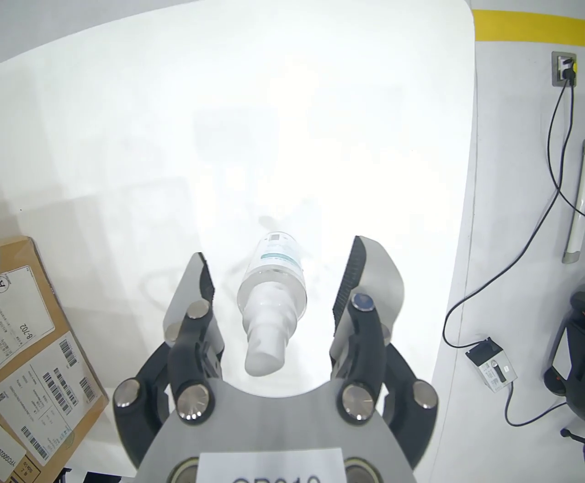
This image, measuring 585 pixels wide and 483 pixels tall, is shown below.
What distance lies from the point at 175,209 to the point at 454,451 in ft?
5.816

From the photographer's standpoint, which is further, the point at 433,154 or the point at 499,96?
the point at 499,96

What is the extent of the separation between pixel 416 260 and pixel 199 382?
213 millimetres

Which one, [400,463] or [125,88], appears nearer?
[400,463]

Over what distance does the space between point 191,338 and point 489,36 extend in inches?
43.89

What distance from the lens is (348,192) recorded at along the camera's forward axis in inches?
7.66

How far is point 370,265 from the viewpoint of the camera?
9.4 centimetres

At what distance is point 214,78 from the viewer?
0.554ft

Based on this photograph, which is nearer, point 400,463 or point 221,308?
point 400,463

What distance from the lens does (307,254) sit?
213 millimetres

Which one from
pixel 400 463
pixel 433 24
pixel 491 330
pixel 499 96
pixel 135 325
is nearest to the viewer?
pixel 400 463

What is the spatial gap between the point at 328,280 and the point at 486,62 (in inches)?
36.83

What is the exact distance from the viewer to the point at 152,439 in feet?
0.195

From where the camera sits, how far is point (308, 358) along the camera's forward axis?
250 millimetres

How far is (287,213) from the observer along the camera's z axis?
20.1 centimetres

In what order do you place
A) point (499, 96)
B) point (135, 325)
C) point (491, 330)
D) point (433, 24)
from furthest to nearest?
point (491, 330), point (499, 96), point (135, 325), point (433, 24)

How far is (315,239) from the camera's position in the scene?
0.208m

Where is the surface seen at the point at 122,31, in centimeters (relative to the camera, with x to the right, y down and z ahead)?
(-13.1, -16.9, 15.7)

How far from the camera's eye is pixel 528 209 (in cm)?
72.1

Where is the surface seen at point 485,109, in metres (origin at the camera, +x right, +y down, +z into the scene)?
(0.635, -0.429, 0.647)

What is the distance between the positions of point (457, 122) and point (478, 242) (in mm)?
798

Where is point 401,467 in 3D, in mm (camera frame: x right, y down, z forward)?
(27, 52, 48)

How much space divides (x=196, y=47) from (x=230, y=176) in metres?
0.103
